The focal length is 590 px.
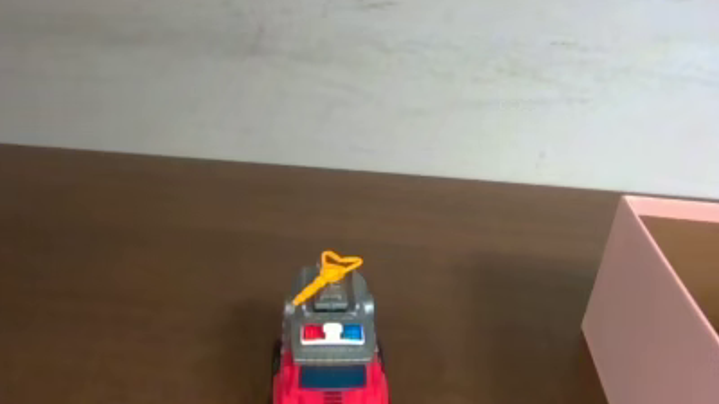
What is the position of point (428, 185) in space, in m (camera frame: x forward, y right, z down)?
(0.614, 0.073, -0.016)

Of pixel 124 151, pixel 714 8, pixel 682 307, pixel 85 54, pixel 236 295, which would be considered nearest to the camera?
pixel 682 307

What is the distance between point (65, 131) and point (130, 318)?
35.3 centimetres

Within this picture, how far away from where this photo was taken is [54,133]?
0.66 m

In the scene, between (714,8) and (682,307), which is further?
(714,8)

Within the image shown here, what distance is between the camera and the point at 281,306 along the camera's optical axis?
0.41m

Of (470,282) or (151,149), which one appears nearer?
(470,282)

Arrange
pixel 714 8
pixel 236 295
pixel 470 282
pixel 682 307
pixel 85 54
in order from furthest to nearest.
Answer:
1. pixel 85 54
2. pixel 714 8
3. pixel 470 282
4. pixel 236 295
5. pixel 682 307

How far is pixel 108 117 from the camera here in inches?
25.35

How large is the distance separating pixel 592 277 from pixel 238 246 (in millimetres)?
289

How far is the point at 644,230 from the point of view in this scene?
0.32 metres

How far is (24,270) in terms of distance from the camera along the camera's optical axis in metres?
0.44

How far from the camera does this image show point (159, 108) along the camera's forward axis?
0.63m

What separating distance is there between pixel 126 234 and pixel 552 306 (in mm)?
349

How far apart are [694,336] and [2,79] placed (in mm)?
684

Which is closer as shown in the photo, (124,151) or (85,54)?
(85,54)

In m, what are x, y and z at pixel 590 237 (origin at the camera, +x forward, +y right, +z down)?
(0.526, 0.210, 0.033)

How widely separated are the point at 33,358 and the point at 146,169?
0.29 metres

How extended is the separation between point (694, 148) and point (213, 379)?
1.731 ft

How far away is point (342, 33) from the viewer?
583 millimetres

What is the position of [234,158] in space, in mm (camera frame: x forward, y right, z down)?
(651, -138, -47)

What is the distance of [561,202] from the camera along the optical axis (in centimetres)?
59.2

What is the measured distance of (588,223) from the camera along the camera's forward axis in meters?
0.55
